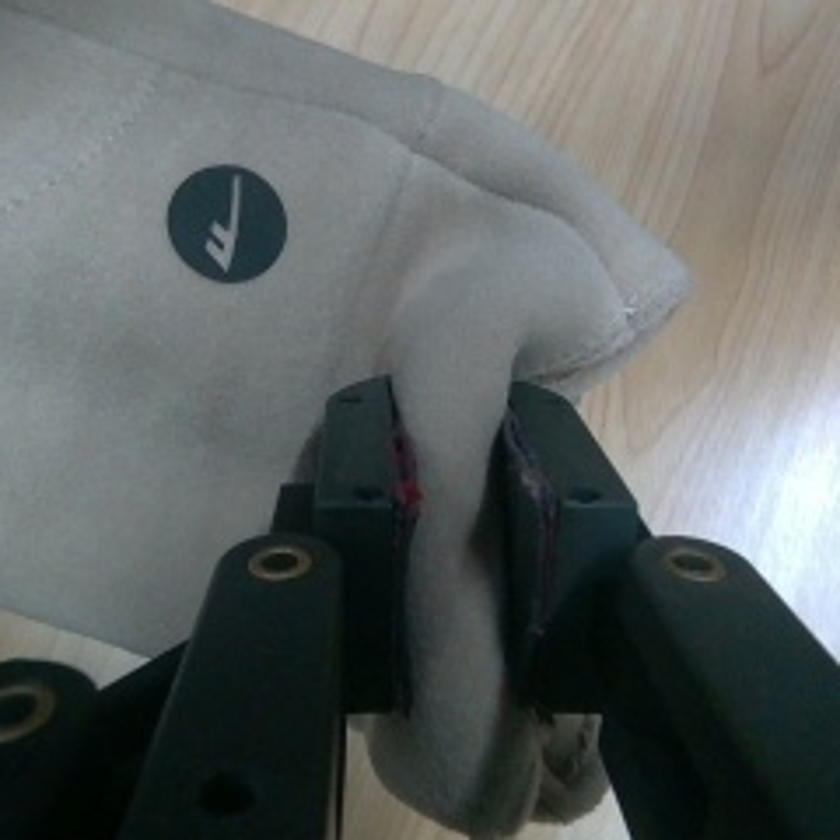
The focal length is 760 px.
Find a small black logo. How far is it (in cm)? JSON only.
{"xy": [229, 222], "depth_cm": 14.3}
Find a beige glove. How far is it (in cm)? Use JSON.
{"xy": [40, 236], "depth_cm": 14.2}
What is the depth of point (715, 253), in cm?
21.2
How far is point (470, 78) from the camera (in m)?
0.241
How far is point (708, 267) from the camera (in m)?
0.210
